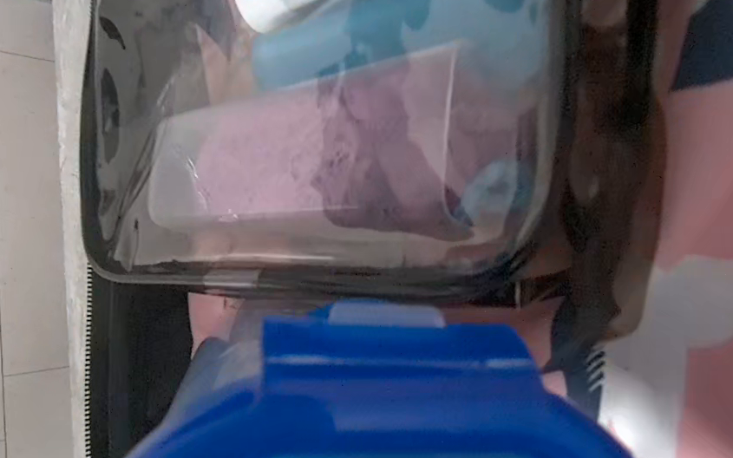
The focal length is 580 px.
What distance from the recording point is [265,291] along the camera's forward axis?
16.0cm

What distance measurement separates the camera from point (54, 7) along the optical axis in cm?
61.4

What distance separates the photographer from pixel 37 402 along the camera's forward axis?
0.623 meters

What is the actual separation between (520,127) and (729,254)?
0.043 m

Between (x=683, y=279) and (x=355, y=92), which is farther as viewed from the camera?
(x=355, y=92)

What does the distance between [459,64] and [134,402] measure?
0.585 feet

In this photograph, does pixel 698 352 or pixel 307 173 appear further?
pixel 307 173

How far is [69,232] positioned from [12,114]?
133 mm

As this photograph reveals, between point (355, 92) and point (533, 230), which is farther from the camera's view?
point (355, 92)

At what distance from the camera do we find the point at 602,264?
127mm

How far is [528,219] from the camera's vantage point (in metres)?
0.112

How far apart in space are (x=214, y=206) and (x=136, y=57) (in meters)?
0.074

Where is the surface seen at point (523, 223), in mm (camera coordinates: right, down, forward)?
(30, 0, 113)

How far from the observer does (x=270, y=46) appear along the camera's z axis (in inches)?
7.34

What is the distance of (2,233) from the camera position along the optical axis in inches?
24.19

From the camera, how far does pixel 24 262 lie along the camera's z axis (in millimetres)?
628

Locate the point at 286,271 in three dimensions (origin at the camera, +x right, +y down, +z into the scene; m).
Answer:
(-0.021, 0.011, 0.152)
